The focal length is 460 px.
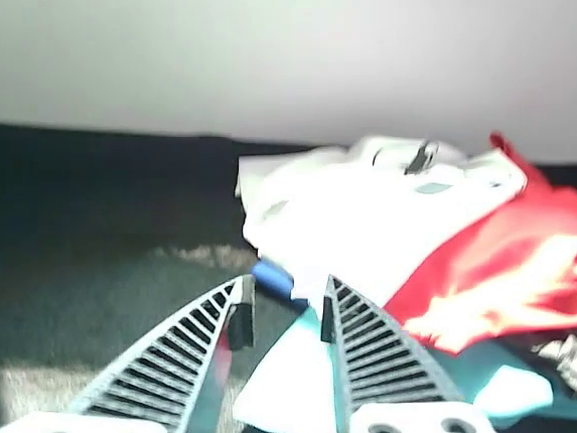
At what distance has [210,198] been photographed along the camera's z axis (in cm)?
44.3

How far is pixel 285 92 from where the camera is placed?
0.508 metres

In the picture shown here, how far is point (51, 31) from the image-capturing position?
0.481 meters

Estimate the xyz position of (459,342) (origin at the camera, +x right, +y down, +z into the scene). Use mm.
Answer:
(96, 71, 261)

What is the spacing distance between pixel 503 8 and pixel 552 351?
334mm

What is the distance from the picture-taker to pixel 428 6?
444 mm

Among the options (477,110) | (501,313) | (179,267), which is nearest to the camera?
(501,313)

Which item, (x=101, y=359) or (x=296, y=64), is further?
(x=296, y=64)

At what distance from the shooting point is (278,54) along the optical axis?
48.2 cm

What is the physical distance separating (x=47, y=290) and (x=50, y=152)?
0.654ft

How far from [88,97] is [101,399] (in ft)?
1.675

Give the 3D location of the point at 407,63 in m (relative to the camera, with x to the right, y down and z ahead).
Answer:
(0.125, -0.160, 0.481)

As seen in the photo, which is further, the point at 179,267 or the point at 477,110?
the point at 477,110

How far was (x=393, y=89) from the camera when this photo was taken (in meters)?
0.499

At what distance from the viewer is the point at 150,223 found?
0.408 m

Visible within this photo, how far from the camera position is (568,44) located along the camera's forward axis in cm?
45.8

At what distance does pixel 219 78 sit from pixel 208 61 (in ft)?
0.065
